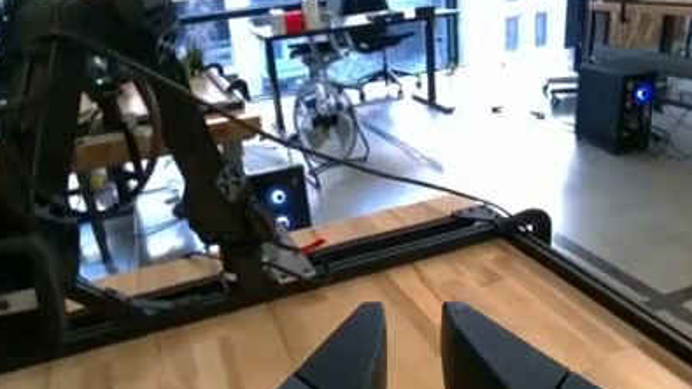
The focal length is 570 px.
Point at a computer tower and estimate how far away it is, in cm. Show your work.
Position in the image: (614, 86)
Endpoints: (612, 153), (618, 64)
Size in pixels = sqrt((618 - 612)**2 + (153 - 64)**2) = 89 px
Physical size ~ 52.0 cm
Distance from the camera = focal length * physical size / size in pixels = 570 * 52.0 / 89 = 333.0 cm
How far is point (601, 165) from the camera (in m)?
3.33
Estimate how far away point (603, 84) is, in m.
3.40
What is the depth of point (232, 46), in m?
4.46
